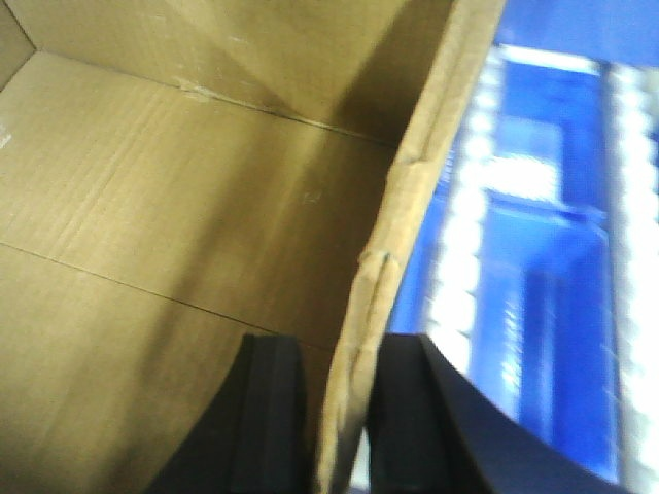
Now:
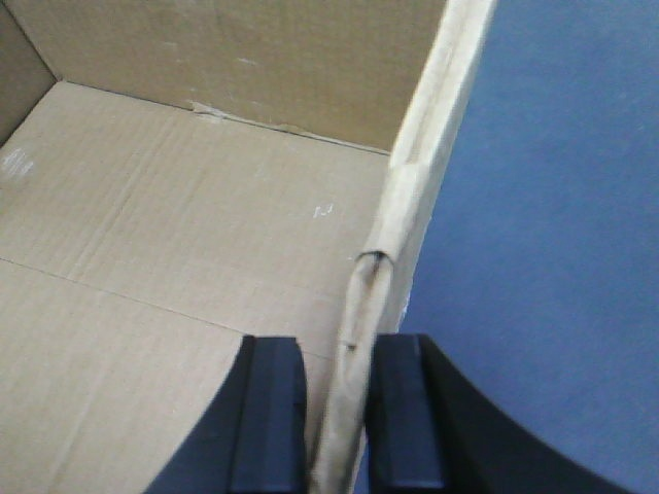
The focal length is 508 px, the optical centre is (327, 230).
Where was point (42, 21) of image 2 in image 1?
out of view
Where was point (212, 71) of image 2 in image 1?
[204, 50]
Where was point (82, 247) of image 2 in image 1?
[65, 227]
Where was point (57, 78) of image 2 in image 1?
[36, 48]
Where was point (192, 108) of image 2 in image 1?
[178, 85]
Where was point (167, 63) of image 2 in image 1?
[156, 39]
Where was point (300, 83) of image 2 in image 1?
[295, 67]
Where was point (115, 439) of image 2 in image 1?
[100, 425]
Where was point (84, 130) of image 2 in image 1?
[66, 104]
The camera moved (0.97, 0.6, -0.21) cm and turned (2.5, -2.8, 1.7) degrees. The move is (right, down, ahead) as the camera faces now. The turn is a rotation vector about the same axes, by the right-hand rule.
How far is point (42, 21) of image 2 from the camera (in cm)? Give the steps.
Match in image 1: out of view, so can't triangulate
Estimated depth ~ 33.1 cm
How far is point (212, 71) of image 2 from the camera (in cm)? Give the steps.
Match in image 1: (204, 50)
Lens distortion: small
With the camera's turn undone = (204, 50) rotated by (-2.5, 2.8, -1.7) degrees = (227, 80)
Disparity in x = 227 - 212 = 15 px
Pixels from centre = 227 - 327 = -100 px
Depth = (focal length * move right - pixels from centre * move ahead) / disparity = (508 * 0.97 - (-100) * (-0.21)) / 15 = (492.76 - 21) / 15 = 471.76 / 15 = 31.5 cm
